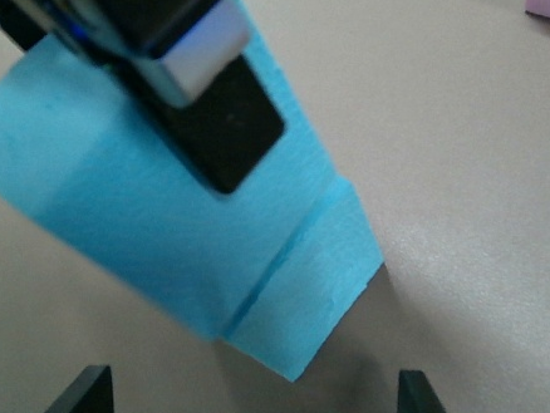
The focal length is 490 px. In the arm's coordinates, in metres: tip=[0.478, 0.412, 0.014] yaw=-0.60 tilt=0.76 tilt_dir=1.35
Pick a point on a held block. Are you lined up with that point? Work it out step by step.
Held block: pixel (127, 182)
Spot straight below the gripper: (259, 379)
Error right in the image: about 0.007 m, ignoring height (the point only appears left of the landing spot because of the viewpoint)
Error up in the image: about 0.020 m
Image right, in the arm's axes = (cos(yaw), sin(yaw)) = (cos(-0.60), sin(-0.60)) = (0.825, -0.565)
Image up, in the arm's axes = (-sin(yaw), cos(yaw)) = (0.565, 0.825)
Move = error right * image right + error up * image up = 0.007 * (0.825, -0.565) + 0.020 * (0.565, 0.825) = (0.017, 0.013) m
New position = tip + move = (0.478, 0.412) + (0.017, 0.013) = (0.495, 0.425) m
Length of the move = sqrt(0.017^2 + 0.013^2) = 0.021 m
Lined up (within 0.02 m)? 0.021 >= 0.02, so no
